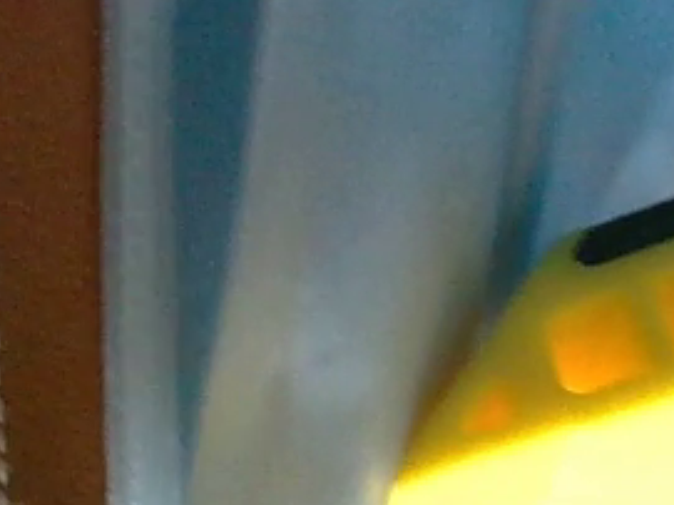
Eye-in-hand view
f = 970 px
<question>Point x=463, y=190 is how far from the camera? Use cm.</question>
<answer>12.1 cm</answer>
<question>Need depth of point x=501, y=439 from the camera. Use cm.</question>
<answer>11.2 cm</answer>
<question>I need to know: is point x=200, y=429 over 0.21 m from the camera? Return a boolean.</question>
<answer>false</answer>
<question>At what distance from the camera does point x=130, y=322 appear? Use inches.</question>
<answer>3.6 in</answer>
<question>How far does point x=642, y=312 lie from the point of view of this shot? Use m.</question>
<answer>0.114 m</answer>
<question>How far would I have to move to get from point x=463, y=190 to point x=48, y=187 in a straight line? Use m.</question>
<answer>0.057 m</answer>
